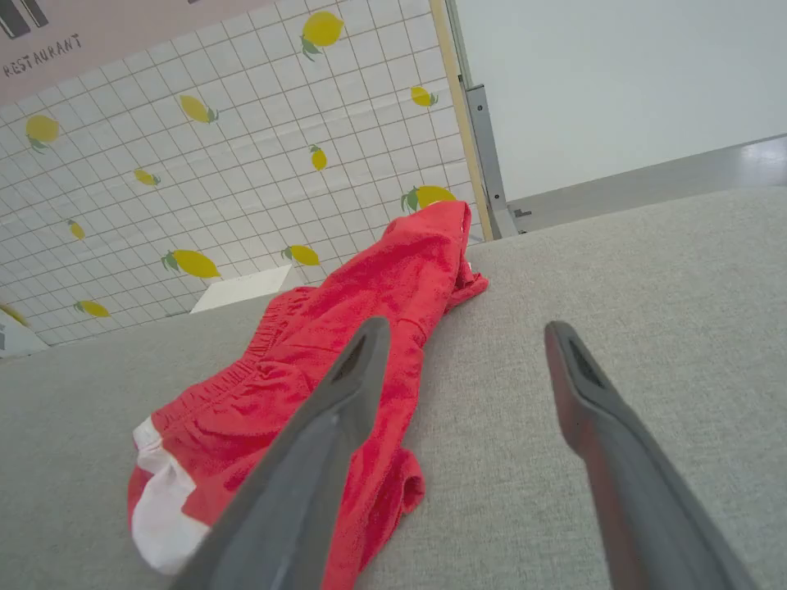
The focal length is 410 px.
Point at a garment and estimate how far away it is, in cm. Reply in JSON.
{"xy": [202, 439], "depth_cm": 21.4}
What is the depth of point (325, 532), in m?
0.07
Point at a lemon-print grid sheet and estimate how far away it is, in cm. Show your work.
Position in the image: (220, 161)
Endpoints: (160, 44), (216, 280)
Size in the image = √((216 - 160)² + (280 - 44)²) = 243 px
Actual size ≈ 49.4 cm
Depth = focal length · actual size / size in the image = 410 · 49.4 / 243 = 83.3 cm
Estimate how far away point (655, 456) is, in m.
0.07
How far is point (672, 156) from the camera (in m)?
1.00
